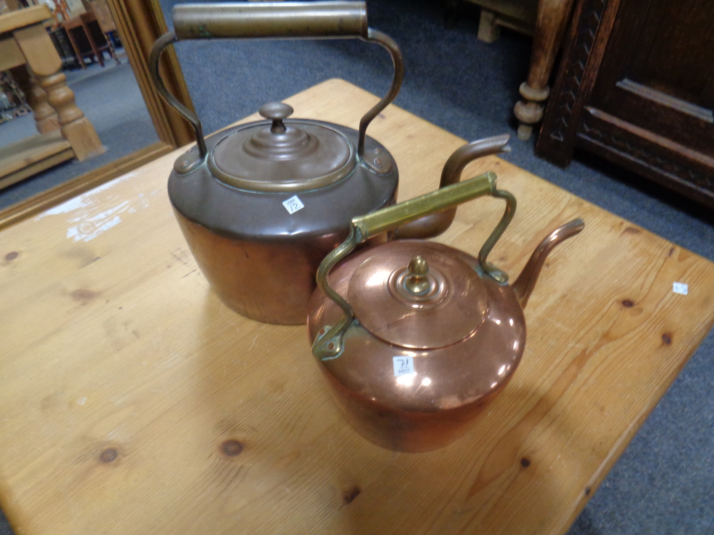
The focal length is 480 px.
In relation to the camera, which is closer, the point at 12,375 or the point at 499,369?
the point at 499,369

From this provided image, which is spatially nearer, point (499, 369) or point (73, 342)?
point (499, 369)

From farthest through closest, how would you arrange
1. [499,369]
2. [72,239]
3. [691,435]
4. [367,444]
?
[691,435] > [72,239] > [367,444] > [499,369]

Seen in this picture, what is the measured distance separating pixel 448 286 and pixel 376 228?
0.11 m

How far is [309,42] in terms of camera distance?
2.45 meters

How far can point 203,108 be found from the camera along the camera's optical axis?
6.49 ft

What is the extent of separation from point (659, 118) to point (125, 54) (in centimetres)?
155

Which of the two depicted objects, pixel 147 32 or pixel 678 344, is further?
pixel 147 32

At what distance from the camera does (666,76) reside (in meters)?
1.28

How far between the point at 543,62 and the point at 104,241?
136 cm

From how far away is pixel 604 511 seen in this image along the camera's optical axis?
3.11 ft

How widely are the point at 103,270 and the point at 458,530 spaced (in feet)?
2.11

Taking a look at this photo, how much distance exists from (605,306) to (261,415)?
1.73 feet

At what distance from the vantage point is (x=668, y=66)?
1259mm

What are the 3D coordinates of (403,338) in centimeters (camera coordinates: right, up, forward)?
(4, -7, 45)

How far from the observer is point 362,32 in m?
0.54

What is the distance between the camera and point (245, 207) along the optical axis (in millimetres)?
553

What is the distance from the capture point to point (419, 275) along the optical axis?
1.52 feet

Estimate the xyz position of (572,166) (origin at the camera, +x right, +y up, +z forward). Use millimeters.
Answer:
(742, 348, 1668)

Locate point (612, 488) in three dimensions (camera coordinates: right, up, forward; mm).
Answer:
(515, -447, 979)

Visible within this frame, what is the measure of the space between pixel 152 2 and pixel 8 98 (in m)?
0.59

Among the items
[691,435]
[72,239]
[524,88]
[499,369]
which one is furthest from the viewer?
[524,88]

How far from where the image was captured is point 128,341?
0.69 metres
